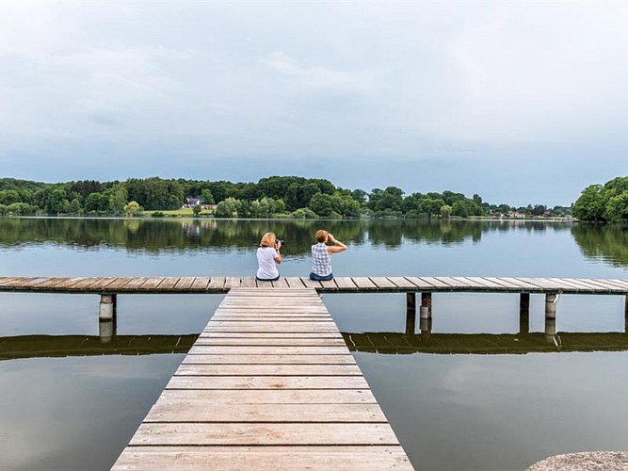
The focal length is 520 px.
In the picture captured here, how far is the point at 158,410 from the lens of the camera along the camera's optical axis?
4.18m

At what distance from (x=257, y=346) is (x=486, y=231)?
66.8 metres

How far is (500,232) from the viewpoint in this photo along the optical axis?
67.2 metres

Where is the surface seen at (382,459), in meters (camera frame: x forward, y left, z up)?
(3.41, -0.45, -1.47)

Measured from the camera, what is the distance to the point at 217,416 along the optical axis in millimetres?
4051

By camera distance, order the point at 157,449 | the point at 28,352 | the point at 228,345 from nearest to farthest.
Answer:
the point at 157,449
the point at 228,345
the point at 28,352

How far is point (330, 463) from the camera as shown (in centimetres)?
332

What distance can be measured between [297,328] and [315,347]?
103 cm

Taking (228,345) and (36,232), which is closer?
(228,345)

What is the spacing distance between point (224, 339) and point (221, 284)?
15.6 feet

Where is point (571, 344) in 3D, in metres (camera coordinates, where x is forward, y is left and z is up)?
(10.65, -5.30, -2.24)

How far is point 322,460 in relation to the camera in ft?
11.1

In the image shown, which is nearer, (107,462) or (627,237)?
(107,462)

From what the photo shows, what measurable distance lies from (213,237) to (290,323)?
37678 millimetres

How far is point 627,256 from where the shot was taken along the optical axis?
29.4m

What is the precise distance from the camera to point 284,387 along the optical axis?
4762 mm

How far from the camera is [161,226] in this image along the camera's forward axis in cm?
6694

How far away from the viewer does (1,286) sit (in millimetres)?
10641

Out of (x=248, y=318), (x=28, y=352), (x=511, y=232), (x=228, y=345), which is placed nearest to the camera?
(x=228, y=345)

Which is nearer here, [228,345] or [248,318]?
[228,345]

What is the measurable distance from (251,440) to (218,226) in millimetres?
67565

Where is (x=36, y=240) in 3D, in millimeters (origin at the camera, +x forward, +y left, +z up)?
(38156, 20464, -382)

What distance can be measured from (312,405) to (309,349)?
182cm
